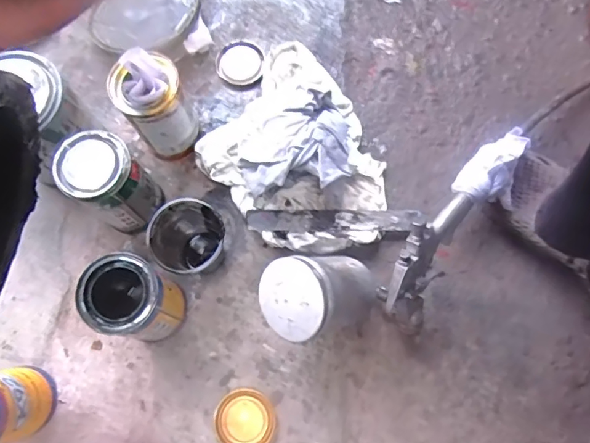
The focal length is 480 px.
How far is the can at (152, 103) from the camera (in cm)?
55.2
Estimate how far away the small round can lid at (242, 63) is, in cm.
64.5
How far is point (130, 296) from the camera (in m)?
0.47
